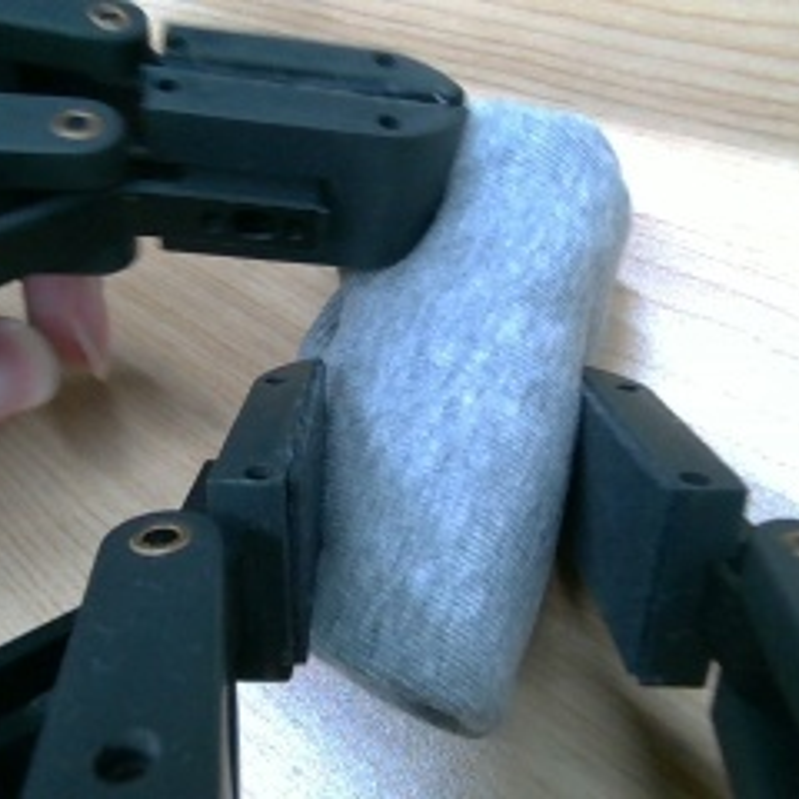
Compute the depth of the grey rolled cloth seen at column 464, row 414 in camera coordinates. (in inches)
3.2 inches.

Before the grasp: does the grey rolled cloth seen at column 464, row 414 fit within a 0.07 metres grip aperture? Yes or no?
Yes.

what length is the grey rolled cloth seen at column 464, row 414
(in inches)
2.9 inches.

